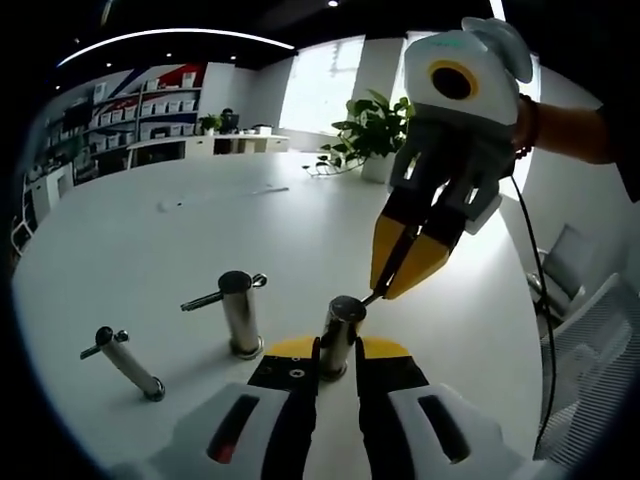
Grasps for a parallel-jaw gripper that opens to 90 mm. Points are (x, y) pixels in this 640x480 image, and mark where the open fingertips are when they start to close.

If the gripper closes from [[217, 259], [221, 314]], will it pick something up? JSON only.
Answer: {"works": false, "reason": "finger_hits_object"}

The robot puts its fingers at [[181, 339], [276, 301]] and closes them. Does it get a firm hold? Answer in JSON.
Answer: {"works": true}

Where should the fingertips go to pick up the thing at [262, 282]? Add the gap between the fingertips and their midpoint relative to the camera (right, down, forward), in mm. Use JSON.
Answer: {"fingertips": [[176, 332], [284, 308]], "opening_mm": 75, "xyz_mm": [-63, 48, 113]}

